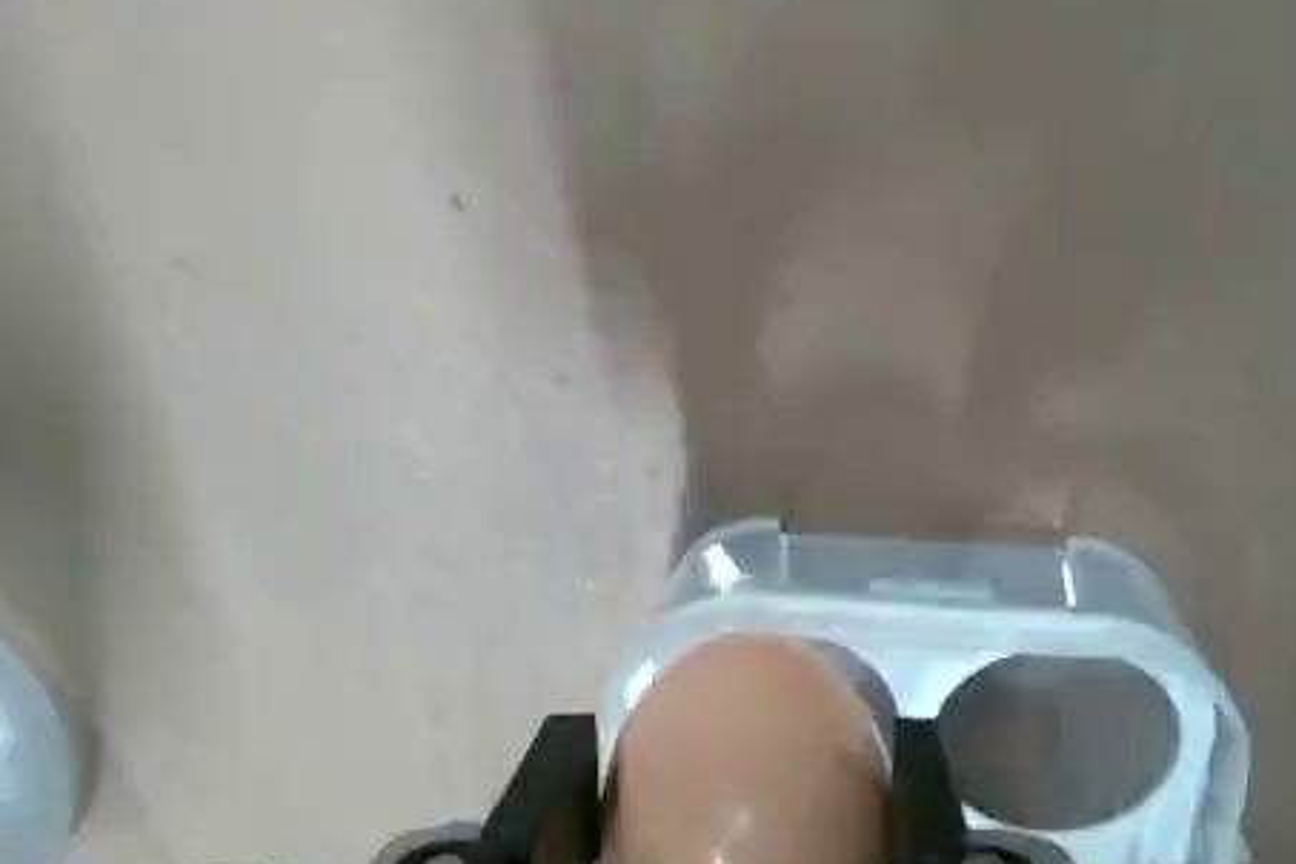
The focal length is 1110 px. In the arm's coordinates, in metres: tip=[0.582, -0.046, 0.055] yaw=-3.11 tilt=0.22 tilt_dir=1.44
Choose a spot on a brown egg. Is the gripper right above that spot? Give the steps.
Brown egg: pixel (742, 773)
Where the gripper would land: (747, 770)
Offset right in the picture ≈ 0.001 m
Offset up in the picture ≈ 0.011 m
Picture right, in the arm's axes = (cos(yaw), sin(yaw)) = (cos(-3.11), sin(-3.11)) = (-1.000, -0.032)
Picture up, in the arm's axes = (-sin(yaw), cos(yaw)) = (0.032, -1.000)
Move = offset right × picture right + offset up × picture up = 0.001 × (-1.000, -0.032) + 0.011 × (0.032, -1.000) = (-0.001, -0.011) m
Goal = tip + move = (0.582, -0.046) + (-0.001, -0.011) = (0.581, -0.057) m
Length of the move = √((-0.001)² + (-0.011)²) = 0.011 m
Lined up (within 0.02 m)? 0.011 < 0.02, so yes
